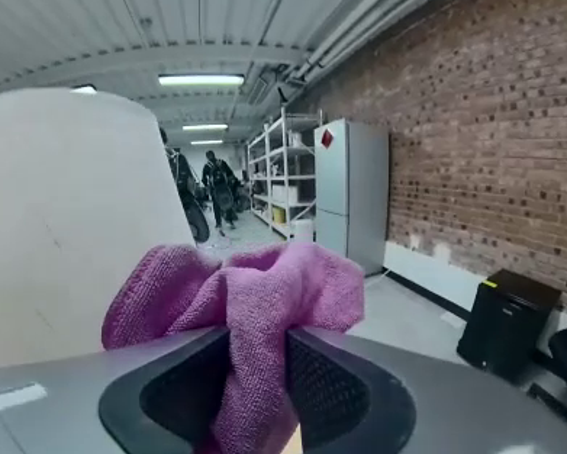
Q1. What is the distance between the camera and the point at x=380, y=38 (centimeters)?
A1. About 169.5 centimeters.

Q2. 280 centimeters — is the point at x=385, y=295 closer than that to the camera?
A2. yes

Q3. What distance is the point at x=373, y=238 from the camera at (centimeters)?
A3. It's roughly 205.9 centimeters from the lens.

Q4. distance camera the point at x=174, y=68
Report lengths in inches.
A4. Estimated at 104.5 inches.

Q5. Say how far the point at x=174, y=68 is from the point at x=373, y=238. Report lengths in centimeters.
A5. 361.5 centimeters or so.

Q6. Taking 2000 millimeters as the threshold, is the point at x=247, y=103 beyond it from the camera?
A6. yes

